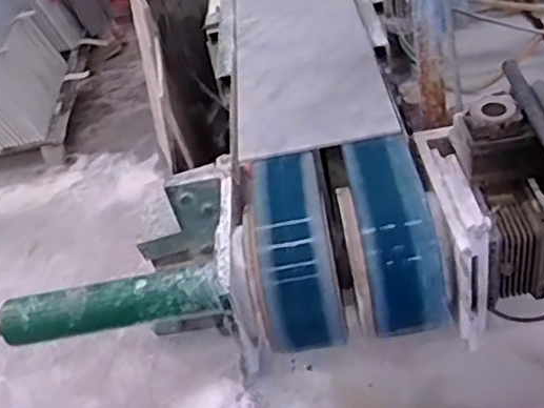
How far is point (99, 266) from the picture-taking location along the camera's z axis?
78.71 inches

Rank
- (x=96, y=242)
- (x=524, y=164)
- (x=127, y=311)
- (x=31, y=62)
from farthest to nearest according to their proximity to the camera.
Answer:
(x=31, y=62) → (x=96, y=242) → (x=127, y=311) → (x=524, y=164)

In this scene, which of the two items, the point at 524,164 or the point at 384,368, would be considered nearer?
the point at 524,164

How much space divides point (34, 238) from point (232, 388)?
1020mm

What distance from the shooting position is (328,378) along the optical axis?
1663 millimetres

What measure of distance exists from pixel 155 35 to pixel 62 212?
2.501 ft

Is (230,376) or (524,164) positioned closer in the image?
(524,164)

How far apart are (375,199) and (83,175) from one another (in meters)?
1.762

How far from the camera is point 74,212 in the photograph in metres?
2.378

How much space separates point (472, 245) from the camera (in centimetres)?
95.0

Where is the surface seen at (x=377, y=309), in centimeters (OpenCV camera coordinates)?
(17.2, 17.3, 102.3)

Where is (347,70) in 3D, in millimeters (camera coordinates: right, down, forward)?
(163, -287, 1351)

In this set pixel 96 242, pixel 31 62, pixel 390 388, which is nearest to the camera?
pixel 390 388

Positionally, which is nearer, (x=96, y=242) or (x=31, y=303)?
(x=31, y=303)

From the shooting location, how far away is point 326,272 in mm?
998

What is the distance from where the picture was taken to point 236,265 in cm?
102.5

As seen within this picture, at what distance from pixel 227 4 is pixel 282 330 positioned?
3.519ft

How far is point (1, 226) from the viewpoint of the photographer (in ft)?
7.818

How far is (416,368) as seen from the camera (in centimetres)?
165.3

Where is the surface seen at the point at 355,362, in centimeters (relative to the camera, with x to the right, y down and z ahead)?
(21.3, 40.6, 160.7)

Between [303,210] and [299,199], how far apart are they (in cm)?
2.6

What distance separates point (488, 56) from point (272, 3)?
1232mm

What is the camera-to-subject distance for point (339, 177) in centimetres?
126.1
